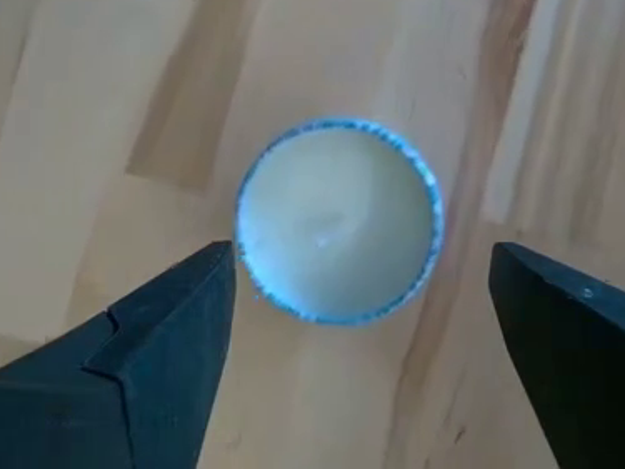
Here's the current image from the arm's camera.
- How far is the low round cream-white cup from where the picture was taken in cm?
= 16.0
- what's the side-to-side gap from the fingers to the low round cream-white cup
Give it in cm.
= left 0.6
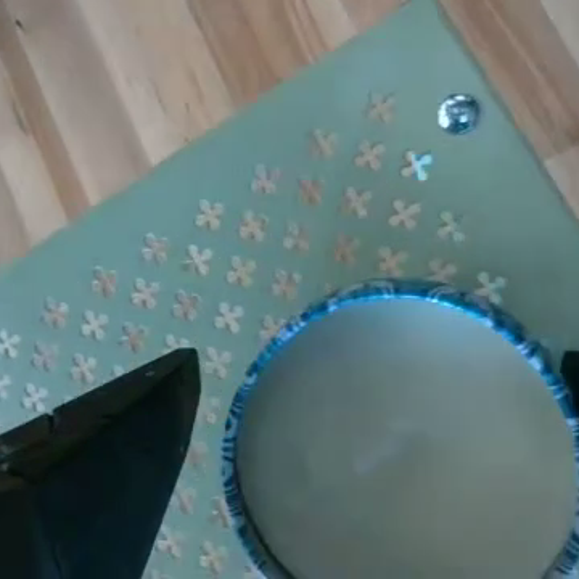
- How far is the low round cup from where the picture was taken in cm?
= 11.0
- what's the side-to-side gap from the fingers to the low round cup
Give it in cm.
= right 0.3
